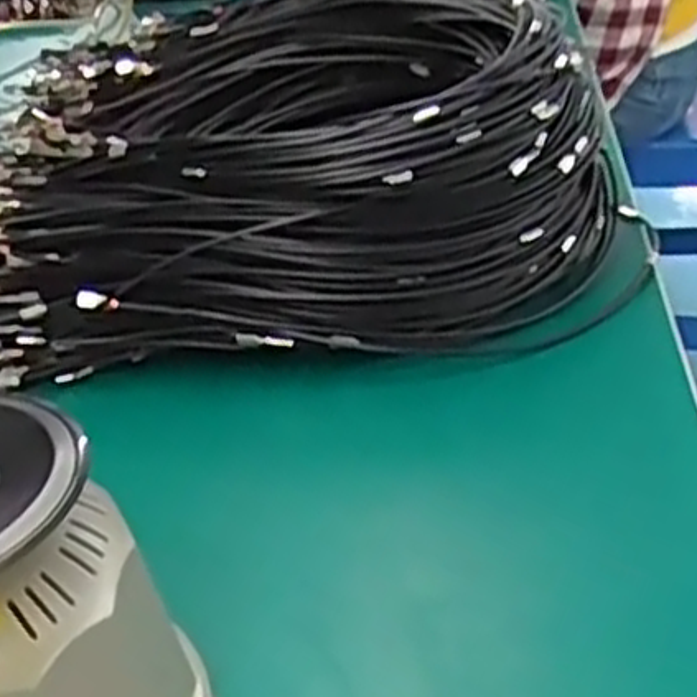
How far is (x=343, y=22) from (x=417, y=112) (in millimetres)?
227

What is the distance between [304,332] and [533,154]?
175 millimetres

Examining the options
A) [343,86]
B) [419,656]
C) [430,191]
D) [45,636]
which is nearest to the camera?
[45,636]

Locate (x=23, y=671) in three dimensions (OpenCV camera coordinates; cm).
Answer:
(-9.7, 9.7, 33.2)

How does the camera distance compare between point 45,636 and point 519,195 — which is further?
point 519,195

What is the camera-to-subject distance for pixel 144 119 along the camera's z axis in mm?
889

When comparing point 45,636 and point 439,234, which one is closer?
point 45,636

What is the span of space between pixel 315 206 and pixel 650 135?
3.928ft

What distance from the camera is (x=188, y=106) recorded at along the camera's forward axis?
887 mm

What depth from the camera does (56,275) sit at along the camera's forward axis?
2.323ft

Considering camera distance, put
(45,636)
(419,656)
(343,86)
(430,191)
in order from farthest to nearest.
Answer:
(343,86) > (430,191) > (419,656) > (45,636)

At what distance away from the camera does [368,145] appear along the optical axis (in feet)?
2.17

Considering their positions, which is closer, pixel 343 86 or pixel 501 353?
pixel 501 353

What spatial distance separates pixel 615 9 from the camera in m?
1.61

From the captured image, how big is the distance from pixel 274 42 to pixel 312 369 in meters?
0.32

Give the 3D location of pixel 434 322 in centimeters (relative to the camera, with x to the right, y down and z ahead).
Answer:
(5.0, -1.6, 67.7)

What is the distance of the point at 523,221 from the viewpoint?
2.284 ft

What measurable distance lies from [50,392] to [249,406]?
0.464 ft

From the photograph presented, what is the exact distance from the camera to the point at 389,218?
664 millimetres

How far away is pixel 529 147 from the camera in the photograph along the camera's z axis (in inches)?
27.12

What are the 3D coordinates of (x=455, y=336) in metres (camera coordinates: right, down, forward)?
(0.063, -0.007, 0.677)

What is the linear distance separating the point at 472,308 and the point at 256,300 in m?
0.13

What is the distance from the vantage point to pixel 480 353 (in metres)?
0.68
